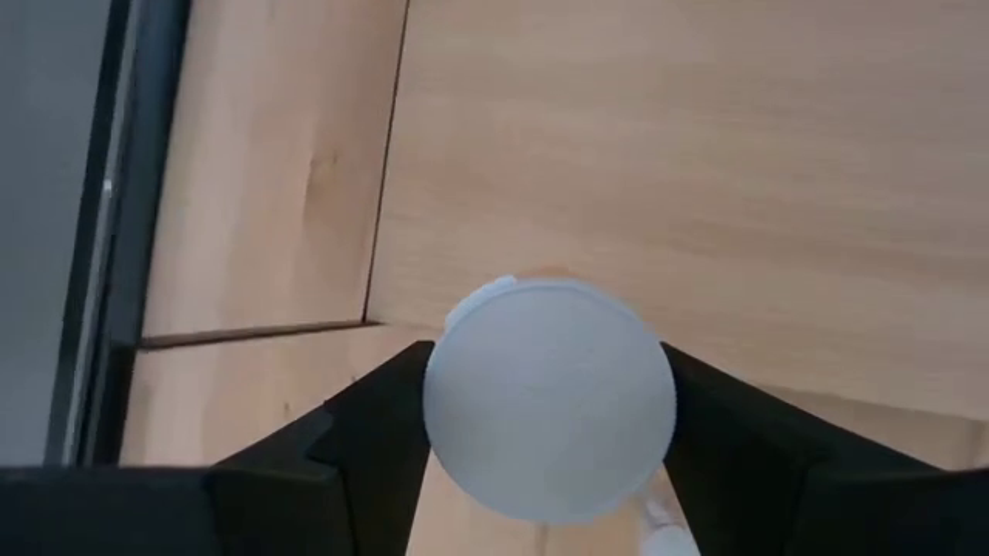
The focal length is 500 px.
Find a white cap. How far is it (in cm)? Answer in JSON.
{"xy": [550, 399], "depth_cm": 8.4}
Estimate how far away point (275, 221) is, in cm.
32.2
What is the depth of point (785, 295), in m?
0.210
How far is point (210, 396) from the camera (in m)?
0.334
